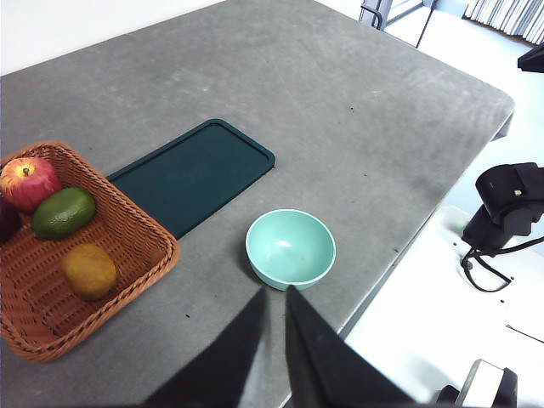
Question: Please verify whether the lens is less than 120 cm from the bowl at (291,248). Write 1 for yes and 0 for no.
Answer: 1

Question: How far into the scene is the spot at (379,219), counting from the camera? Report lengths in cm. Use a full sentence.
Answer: The distance between the lens and the spot at (379,219) is 63.1 cm.

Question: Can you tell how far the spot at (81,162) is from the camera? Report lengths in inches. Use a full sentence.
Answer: The distance from the camera to the spot at (81,162) is 21.5 in.

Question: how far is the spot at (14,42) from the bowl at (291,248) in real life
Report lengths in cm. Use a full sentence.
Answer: Measured in 3D, the distance from the bowl at (291,248) to the spot at (14,42) is 66.0 cm.

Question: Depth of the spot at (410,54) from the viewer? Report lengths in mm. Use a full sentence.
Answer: The range from the camera to the spot at (410,54) is 1013 mm.

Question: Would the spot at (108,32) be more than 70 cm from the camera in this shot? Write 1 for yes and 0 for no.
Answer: 1

